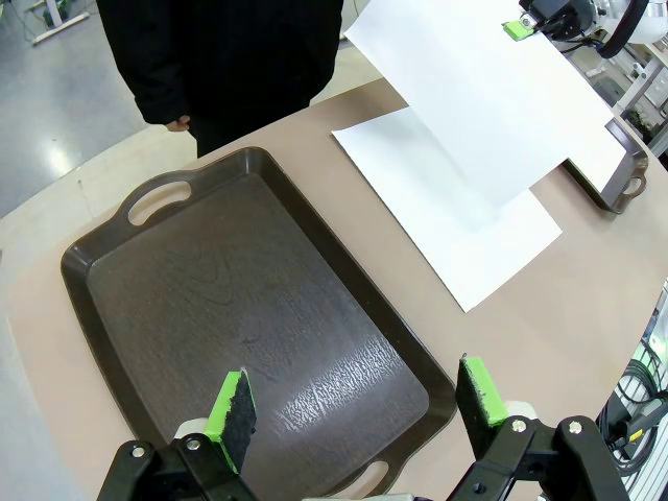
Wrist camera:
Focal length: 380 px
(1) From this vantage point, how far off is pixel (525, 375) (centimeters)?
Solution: 40.1 centimeters.
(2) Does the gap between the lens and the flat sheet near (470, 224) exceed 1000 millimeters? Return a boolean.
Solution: False
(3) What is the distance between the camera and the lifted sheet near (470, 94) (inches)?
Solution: 15.1 inches.
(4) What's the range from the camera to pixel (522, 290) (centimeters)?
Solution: 44.7 centimeters.
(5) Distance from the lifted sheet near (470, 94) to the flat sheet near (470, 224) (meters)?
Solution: 0.171 meters.
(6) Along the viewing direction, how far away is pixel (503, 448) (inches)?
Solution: 3.2 inches.
